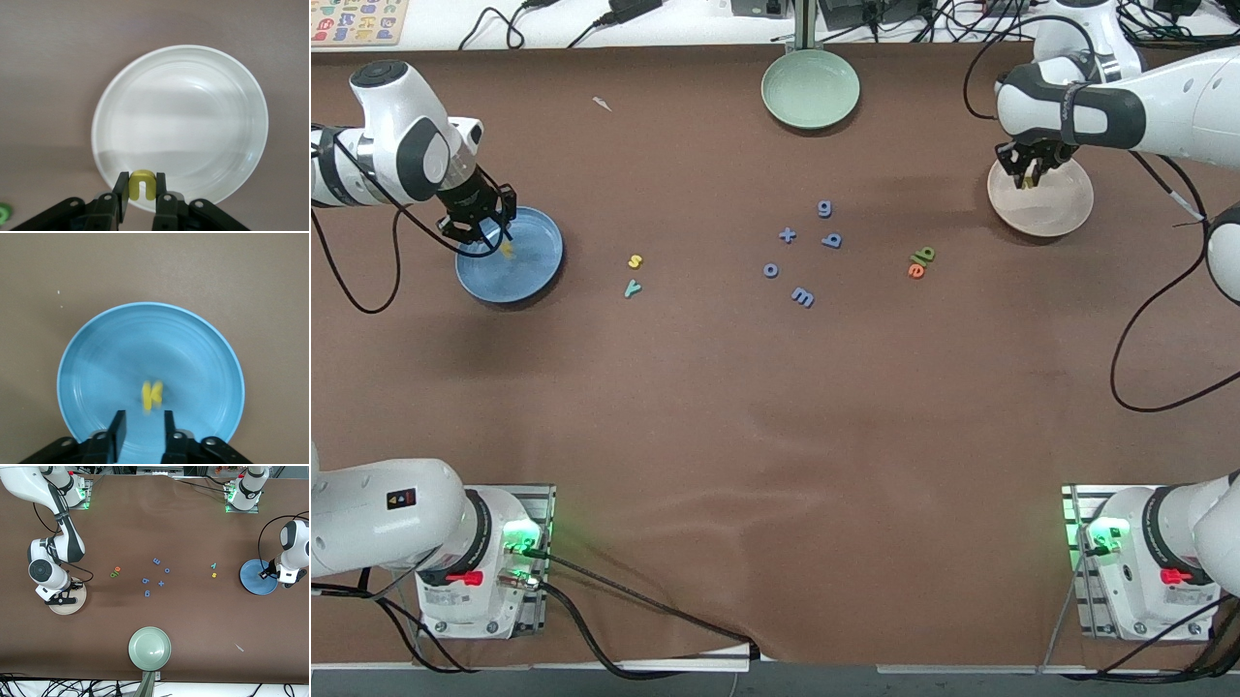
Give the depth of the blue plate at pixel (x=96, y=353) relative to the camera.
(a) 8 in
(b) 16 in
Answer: a
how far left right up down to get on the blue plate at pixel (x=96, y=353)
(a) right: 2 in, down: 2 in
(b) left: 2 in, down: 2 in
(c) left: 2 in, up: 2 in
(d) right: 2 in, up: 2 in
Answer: c
